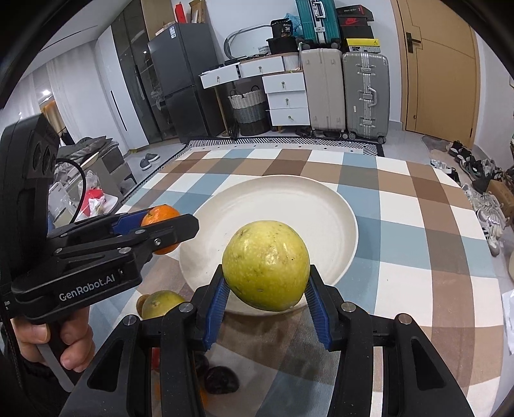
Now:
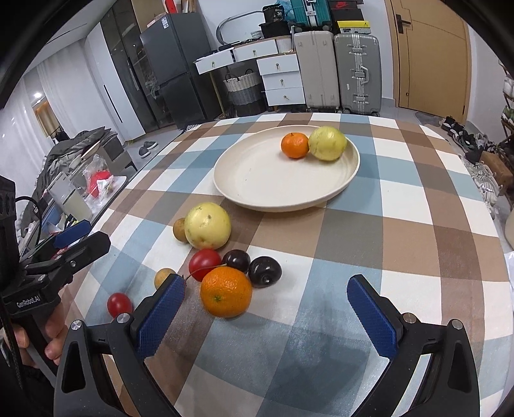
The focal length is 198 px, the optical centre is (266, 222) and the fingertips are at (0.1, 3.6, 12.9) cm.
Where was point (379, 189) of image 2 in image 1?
[377, 278]
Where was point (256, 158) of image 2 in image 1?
[235, 216]
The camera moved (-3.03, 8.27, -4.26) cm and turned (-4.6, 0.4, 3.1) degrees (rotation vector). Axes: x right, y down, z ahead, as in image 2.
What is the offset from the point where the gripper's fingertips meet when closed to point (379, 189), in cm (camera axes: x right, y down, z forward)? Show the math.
In image 1: (377, 278)
Lens distortion: too large to triangulate
Depth: about 23.1 cm
Right of the camera: about 15.2 cm
Down from the camera: about -4.4 cm
Offset = (right, down, depth) - fingertips = (15.2, -4.4, 23.1) - (0.1, 3.6, 12.9) = (15.1, -8.0, 10.2) cm
Between the fingers? no
